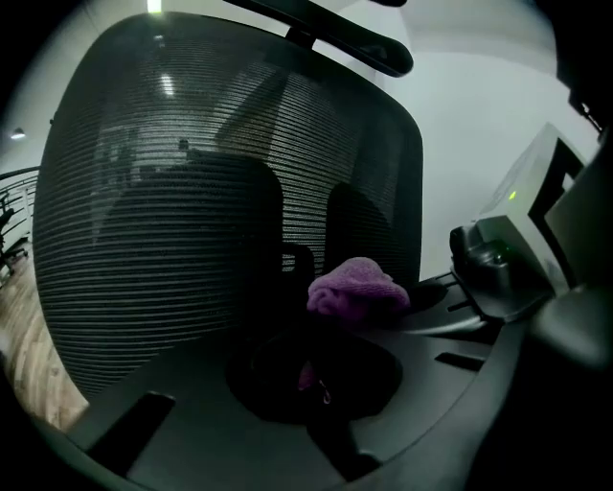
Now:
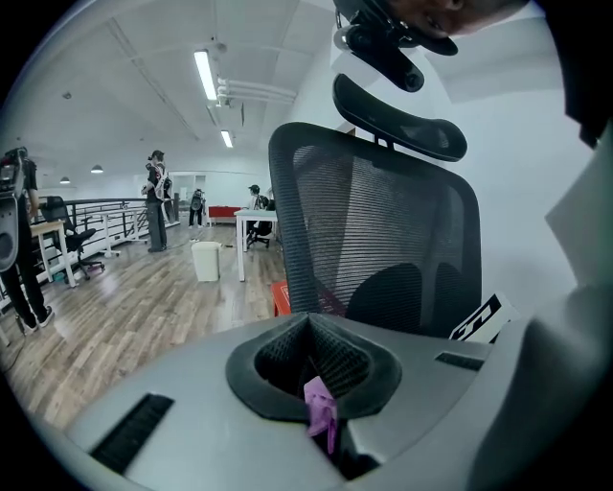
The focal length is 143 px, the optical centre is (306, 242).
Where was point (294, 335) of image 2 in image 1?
on the gripper
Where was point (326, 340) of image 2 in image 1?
on the gripper
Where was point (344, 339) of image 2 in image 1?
on the gripper
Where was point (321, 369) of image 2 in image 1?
on the gripper
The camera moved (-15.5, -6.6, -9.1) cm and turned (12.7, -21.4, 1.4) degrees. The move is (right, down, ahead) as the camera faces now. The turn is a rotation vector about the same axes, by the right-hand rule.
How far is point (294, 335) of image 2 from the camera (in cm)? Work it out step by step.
Same point in image 1: it moves with the camera, so can't triangulate
Depth by eye ≈ 8.6 cm
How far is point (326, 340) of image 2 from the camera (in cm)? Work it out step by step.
Same point in image 1: it moves with the camera, so can't triangulate
Depth by eye ≈ 8.3 cm
